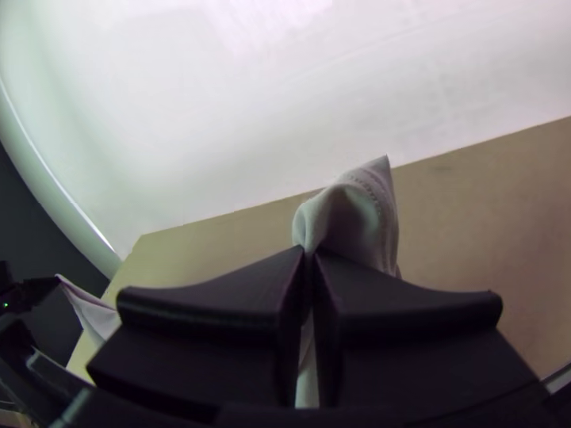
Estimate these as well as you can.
| point column 137, row 168 depth value | 0.649 m. |
| distance from camera to point column 253, row 156 | 0.530 m. |
| point column 318, row 225 observed depth | 0.102 m. |
